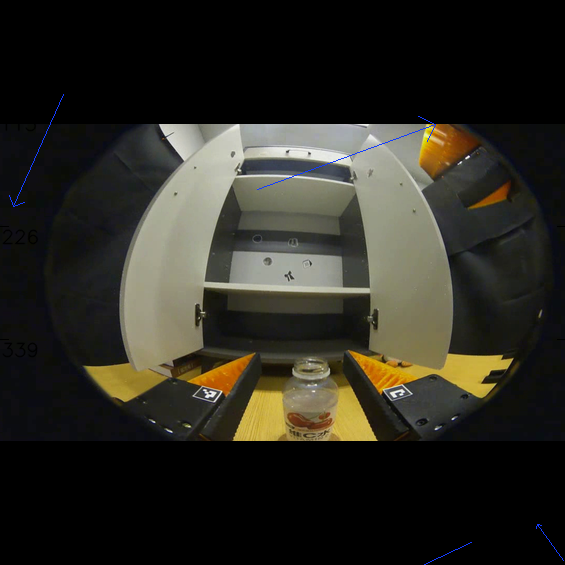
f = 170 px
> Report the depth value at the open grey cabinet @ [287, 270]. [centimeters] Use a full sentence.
Along the camera's viewing axis, the open grey cabinet @ [287, 270] is 69.8 centimeters out.
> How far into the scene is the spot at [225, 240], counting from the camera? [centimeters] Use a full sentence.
In camera coordinates, the spot at [225, 240] has a depth of 58.8 centimeters.
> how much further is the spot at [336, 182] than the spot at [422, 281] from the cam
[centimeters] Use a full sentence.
The camera's distance to the spot at [336, 182] is greater than its distance to the spot at [422, 281] by 25.9 centimeters.
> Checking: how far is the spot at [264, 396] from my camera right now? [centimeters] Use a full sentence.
The spot at [264, 396] has a depth from the camera of 37.8 centimeters.
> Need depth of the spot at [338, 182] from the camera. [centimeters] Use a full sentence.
The distance between the lens and the spot at [338, 182] is 48.2 centimeters.
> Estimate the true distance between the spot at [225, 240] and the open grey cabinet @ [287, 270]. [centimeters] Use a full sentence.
The spot at [225, 240] and the open grey cabinet @ [287, 270] are 28.5 centimeters apart.
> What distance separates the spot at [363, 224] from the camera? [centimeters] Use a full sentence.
Relative to the camera, the spot at [363, 224] sits at a depth of 45.5 centimeters.
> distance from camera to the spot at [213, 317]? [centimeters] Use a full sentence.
By my estimate, the spot at [213, 317] is 49.4 centimeters from the camera.
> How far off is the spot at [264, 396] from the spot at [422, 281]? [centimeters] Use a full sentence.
Taking depth into account, the spot at [422, 281] and the spot at [264, 396] are 51.1 centimeters apart.
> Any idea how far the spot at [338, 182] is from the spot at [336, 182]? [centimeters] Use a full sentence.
Going straight from the spot at [338, 182] to the spot at [336, 182] covers 0.6 centimeters.
